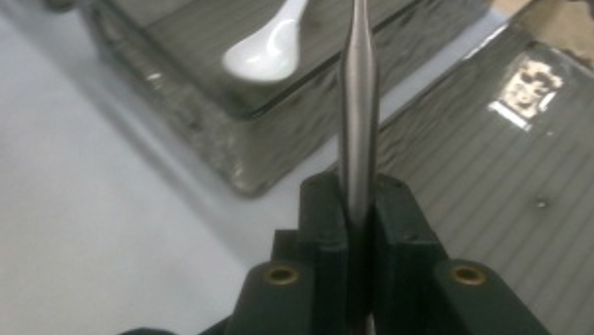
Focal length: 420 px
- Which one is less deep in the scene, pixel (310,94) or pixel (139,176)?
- Pixel (310,94).
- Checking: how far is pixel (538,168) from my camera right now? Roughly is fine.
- 257 mm.
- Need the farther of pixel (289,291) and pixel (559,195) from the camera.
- Pixel (559,195).
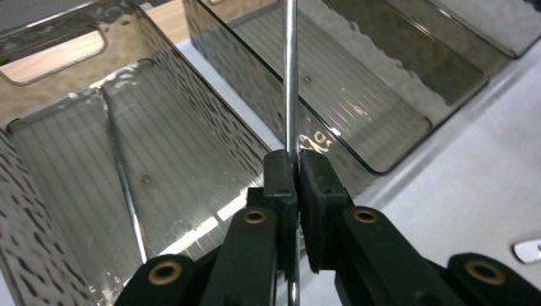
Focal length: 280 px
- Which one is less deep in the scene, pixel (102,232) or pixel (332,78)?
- Pixel (102,232).
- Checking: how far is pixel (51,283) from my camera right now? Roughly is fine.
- 168 mm.
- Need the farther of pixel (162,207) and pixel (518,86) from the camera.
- Pixel (518,86).
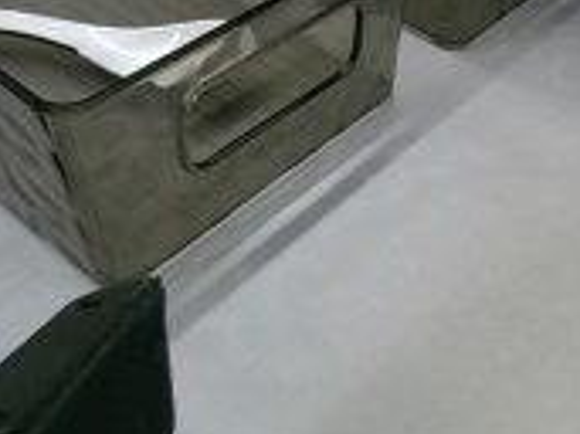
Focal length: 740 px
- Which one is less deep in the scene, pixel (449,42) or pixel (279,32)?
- Pixel (279,32).
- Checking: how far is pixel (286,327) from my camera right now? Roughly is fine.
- 238 mm.
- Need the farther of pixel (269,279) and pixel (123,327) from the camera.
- Pixel (269,279).
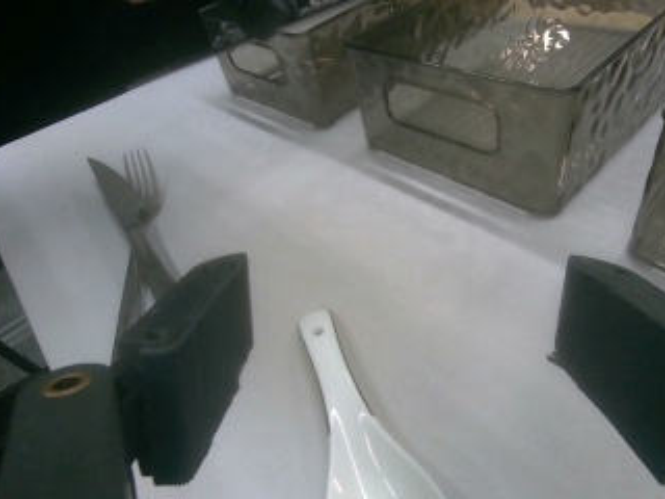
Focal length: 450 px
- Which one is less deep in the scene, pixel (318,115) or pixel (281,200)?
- Pixel (281,200).
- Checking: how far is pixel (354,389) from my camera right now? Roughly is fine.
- 193 mm.
